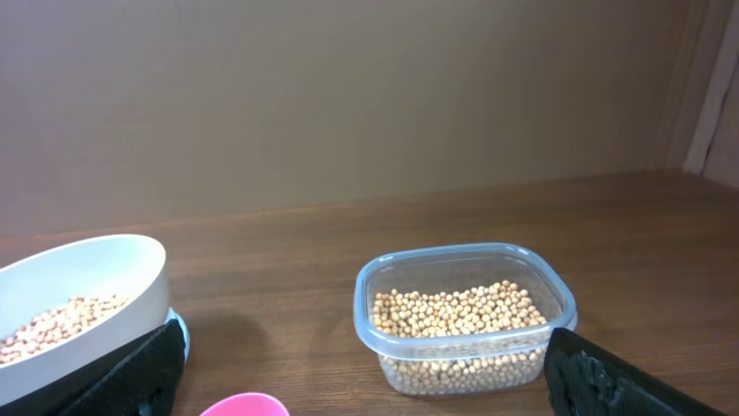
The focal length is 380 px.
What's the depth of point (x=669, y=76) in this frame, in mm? 575 mm, roughly.
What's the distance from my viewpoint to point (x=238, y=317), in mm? Close to 398 mm.
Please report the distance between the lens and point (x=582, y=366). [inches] It's 3.1 in away.
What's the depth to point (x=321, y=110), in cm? Its depth is about 57.3 cm.
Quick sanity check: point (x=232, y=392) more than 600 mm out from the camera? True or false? False.
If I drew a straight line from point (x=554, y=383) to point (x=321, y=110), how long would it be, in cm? I get 53.1 cm.
